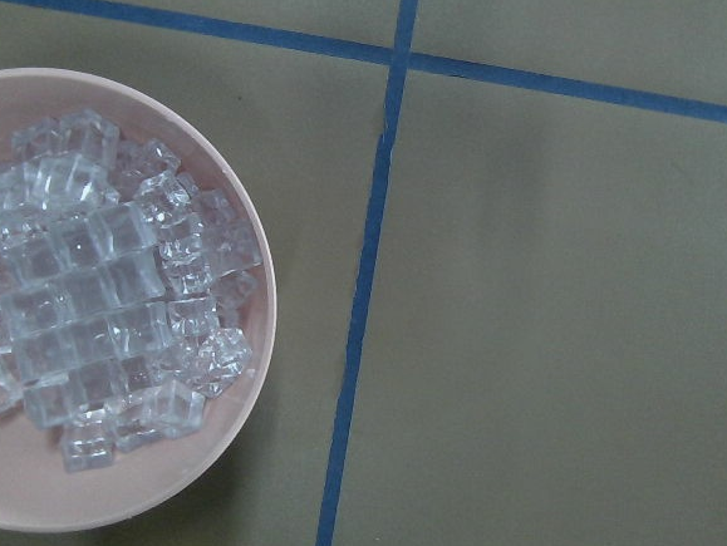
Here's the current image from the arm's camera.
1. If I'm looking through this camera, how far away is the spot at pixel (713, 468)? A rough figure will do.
The camera is 37 cm from the spot at pixel (713, 468).
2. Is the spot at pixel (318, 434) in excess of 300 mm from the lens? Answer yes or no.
Yes
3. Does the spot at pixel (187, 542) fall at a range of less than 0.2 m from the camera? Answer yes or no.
No
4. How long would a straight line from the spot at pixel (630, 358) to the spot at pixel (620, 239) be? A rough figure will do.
Around 8 cm, point to point.
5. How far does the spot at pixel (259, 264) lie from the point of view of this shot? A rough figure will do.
Looks like 28 cm.
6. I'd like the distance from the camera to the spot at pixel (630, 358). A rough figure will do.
36 cm.
